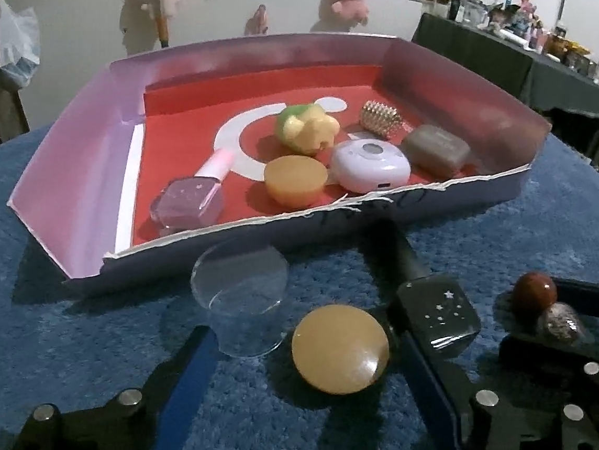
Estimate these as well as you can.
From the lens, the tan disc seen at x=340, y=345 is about 11.9 cm away.
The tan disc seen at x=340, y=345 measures 3.8 cm across.
